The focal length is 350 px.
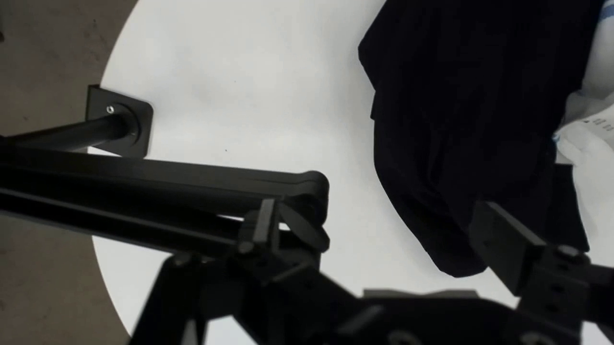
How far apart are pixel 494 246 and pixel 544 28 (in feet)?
0.963

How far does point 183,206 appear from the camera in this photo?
0.717 feet

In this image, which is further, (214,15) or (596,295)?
(214,15)

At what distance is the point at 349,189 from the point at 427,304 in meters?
0.359

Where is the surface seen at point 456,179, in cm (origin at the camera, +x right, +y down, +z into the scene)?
(15.4, 0.8, 36.2)

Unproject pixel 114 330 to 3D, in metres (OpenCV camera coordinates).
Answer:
(-0.821, 0.679, 1.505)

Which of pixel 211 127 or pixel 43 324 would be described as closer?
pixel 211 127

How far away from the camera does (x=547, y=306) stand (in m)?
0.085

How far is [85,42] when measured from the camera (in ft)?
3.982

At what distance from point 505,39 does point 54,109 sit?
1.469 meters

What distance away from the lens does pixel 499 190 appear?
36.0 cm

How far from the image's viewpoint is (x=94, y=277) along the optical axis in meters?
1.427

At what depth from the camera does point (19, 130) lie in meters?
1.326

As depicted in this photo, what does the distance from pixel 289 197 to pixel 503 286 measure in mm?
397

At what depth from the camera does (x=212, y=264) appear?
0.370ft

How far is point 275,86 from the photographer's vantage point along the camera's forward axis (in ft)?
1.400

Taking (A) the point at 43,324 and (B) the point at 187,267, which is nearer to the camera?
(B) the point at 187,267
